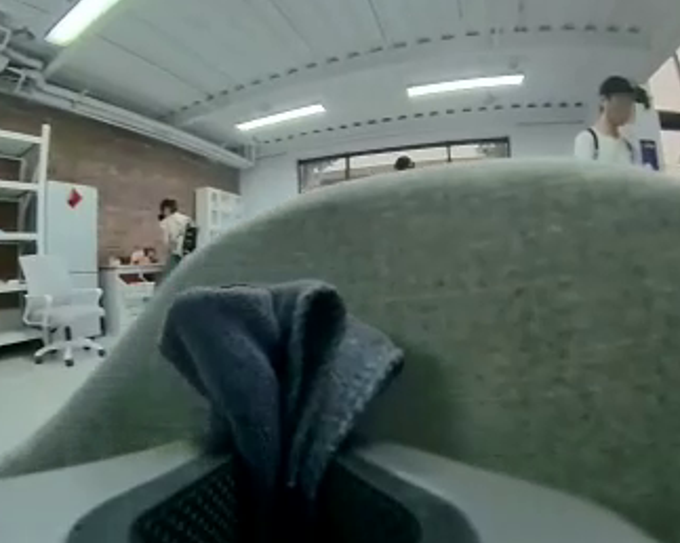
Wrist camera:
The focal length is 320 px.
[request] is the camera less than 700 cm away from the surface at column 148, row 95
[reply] Yep.
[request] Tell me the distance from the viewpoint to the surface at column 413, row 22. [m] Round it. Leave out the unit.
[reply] 2.53
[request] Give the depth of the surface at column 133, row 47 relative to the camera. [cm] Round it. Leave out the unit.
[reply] 229
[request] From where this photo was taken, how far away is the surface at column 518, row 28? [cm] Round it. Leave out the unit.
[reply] 250
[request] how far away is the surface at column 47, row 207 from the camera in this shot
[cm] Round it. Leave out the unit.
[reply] 199
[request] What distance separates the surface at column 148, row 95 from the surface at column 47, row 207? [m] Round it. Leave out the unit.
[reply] 2.09
